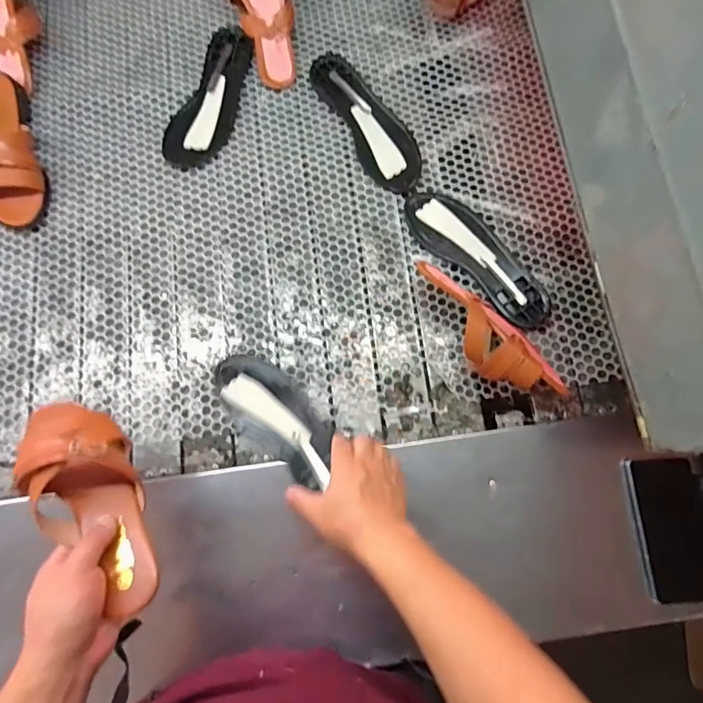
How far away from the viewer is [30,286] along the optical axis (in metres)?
0.63

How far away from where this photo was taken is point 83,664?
0.36 m

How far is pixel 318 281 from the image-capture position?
63.9 centimetres

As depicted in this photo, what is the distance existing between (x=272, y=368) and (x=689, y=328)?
0.45 metres

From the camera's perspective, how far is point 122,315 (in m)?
0.62

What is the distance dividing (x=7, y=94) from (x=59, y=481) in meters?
0.62

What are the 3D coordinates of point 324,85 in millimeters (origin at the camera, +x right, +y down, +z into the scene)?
(-42, -416, 701)

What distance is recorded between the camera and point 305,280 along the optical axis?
25.14 inches

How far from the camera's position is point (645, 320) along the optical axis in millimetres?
415

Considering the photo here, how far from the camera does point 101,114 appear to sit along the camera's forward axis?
69.4 centimetres

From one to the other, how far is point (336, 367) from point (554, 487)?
1.051 feet

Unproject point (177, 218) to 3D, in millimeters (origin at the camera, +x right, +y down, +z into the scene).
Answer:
(-256, -196, 657)

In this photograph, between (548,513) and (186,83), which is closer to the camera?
(548,513)

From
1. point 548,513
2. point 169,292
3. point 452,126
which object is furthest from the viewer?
point 452,126

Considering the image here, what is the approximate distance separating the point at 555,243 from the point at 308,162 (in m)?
0.39

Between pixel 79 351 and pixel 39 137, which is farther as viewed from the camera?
pixel 39 137

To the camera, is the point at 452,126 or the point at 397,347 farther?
the point at 452,126

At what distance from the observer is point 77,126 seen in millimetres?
688

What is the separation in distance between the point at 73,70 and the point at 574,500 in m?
0.97

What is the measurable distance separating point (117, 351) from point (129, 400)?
0.229 feet

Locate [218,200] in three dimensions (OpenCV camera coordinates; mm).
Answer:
(-197, -224, 663)

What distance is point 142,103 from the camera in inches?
27.60

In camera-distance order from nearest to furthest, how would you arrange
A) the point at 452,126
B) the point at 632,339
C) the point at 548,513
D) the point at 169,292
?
1. the point at 632,339
2. the point at 548,513
3. the point at 169,292
4. the point at 452,126
